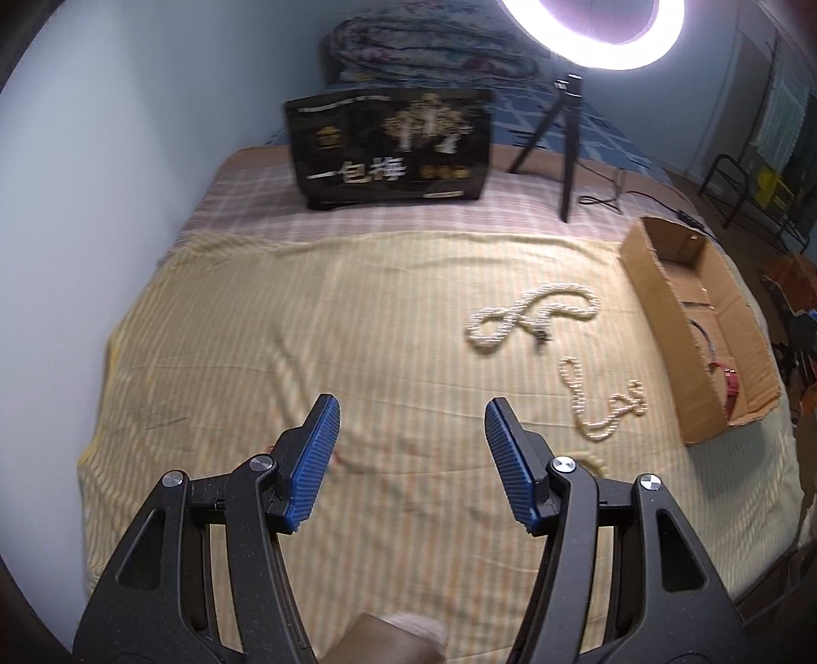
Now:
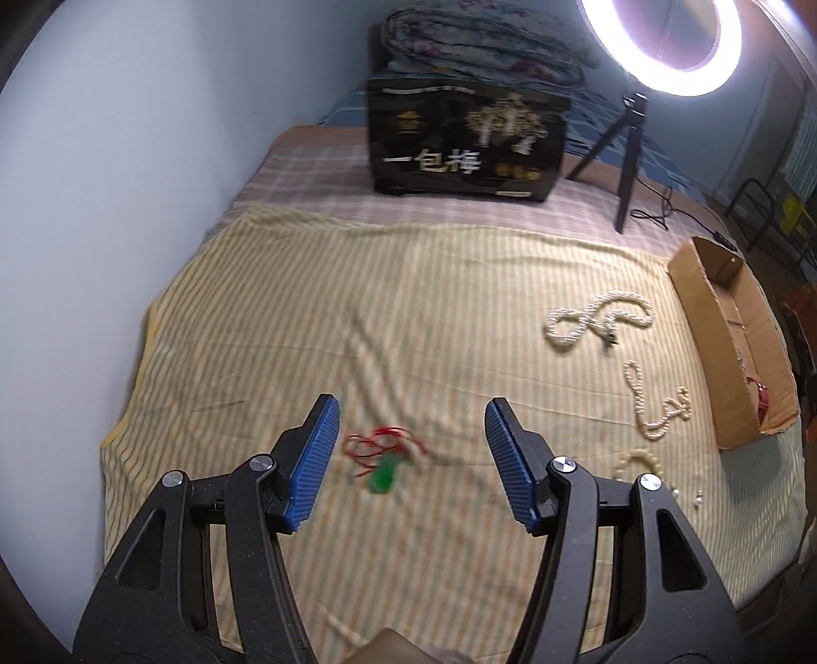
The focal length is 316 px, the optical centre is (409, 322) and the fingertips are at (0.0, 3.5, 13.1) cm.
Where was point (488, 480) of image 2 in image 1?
[402, 488]
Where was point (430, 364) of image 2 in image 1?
[344, 375]
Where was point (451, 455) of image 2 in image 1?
[364, 464]
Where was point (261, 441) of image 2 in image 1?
[200, 453]
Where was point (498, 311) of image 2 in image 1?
[416, 317]
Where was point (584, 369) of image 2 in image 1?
[511, 369]
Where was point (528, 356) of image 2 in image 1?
[447, 361]
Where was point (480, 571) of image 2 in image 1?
[401, 578]
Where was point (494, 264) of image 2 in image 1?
[415, 270]
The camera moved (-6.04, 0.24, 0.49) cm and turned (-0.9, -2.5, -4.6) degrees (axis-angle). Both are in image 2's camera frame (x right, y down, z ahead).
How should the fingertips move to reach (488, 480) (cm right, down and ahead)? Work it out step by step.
Same point in image 1: (402, 488)
Lens distortion: too large to triangulate
Depth by eye: about 19.7 cm
Right of the camera: about 5.6 cm
Down from the camera: about 11.1 cm
From the fingertips = (right, down, depth) - fingertips = (5.6, 11.1, 19.7) - (0.0, 3.5, 13.1) = (5.6, 7.6, 6.6) cm
Would closing now pinch that exact spot? no
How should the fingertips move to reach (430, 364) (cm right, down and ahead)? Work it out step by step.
Same point in image 1: (344, 375)
Lens distortion: small
Corrected for the turn = (344, 375) rotated by (0.9, 2.5, 4.6) degrees = (355, 365)
Shift in x = 355 - 430 = -75 px
Pixels from centre = 355 - 409 = -54 px
Depth = (focal length * move right - pixels from centre * move ahead) / shift = (316 * (-6.04) - (-54) * 0.49) / (-75) = (-1908.64 - (-26.46)) / (-75) = -1882.18 / (-75) = 25.1 cm
Right of the camera = (x - centre x) * depth / focal length = (430 - 409) * 25.1 / 316 = 1.7 cm
Down from the camera = (y - centre y) * depth / focal length = (364 - 322) * 25.1 / 316 = 3.3 cm
From the fingertips = (right, down, depth) - fingertips = (1.7, 3.3, 25.1) - (0.0, 3.5, 13.1) = (1.7, -0.2, 12.0) cm
Would closing now pinch that exact spot? no
